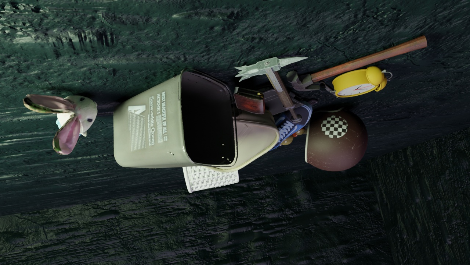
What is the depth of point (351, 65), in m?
0.77
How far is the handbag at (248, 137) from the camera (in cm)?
96.5
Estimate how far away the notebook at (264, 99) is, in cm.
93.9
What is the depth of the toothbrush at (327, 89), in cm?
95.7
